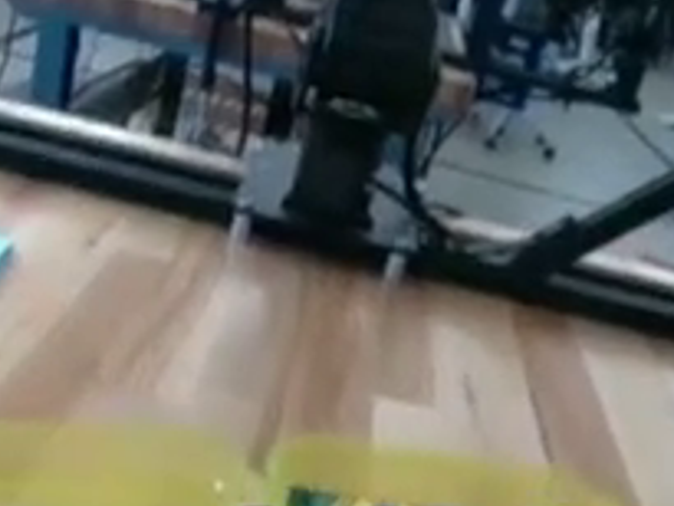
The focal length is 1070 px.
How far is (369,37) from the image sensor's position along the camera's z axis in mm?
674

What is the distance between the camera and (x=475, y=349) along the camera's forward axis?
0.632 metres

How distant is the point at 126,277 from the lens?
605 millimetres

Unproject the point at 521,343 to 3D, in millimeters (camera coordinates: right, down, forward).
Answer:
(113, 57, 658)

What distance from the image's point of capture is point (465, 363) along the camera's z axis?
606 mm

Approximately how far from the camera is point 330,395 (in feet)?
1.727

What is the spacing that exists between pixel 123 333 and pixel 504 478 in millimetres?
217

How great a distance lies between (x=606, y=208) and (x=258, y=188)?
0.236 metres

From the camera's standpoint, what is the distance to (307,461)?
1.288 ft

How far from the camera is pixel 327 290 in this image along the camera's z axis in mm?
661

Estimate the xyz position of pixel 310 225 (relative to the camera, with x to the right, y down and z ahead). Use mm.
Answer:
(-18, -17, 718)

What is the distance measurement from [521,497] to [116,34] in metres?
1.564

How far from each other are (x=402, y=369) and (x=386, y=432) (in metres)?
0.080

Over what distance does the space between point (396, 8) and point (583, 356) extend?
242 mm

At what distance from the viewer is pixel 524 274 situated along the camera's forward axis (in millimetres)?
735

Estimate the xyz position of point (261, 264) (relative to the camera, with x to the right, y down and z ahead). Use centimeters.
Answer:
(-4.8, 0.8, 67.7)

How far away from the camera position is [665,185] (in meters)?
0.702
